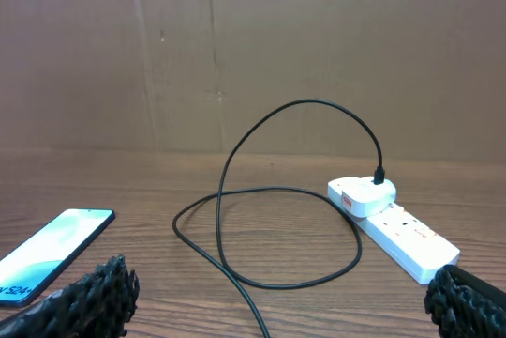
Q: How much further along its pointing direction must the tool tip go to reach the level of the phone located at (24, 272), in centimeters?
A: 17.5 cm
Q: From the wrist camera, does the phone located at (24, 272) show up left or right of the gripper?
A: left
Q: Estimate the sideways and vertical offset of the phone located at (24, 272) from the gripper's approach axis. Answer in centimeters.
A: left by 28.7 cm; down by 16.7 cm
